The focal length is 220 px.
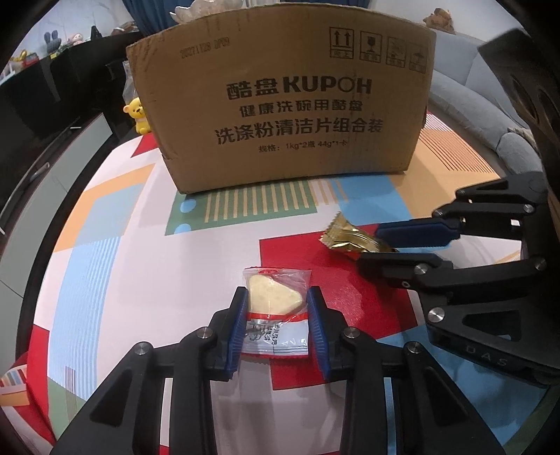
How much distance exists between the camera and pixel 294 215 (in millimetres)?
173

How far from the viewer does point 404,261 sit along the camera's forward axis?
0.098m

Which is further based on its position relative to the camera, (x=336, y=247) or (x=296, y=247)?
(x=296, y=247)

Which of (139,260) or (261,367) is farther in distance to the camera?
(139,260)

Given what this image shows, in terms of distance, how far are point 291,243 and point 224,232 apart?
5.5cm

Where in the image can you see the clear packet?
[275, 308]

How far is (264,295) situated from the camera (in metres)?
0.119

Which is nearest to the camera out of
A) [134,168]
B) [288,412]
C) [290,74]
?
[288,412]

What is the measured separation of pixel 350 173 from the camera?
196mm

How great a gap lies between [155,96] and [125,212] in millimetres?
146

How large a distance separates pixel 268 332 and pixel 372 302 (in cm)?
6.9

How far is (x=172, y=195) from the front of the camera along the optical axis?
0.675 feet

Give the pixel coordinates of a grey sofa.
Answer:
[465,102]

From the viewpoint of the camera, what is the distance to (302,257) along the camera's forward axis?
15.0 cm

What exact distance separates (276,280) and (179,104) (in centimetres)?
13.9

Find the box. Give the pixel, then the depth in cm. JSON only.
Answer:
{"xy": [283, 102], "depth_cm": 13.0}

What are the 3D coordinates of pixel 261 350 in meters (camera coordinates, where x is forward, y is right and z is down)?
(0.102, -0.008, 0.059)

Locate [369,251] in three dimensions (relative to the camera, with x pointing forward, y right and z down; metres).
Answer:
(0.130, 0.059, 0.009)

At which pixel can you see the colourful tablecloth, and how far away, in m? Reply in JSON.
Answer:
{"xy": [104, 245], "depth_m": 0.178}

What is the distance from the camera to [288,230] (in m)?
0.165

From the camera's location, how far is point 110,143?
1.133 m
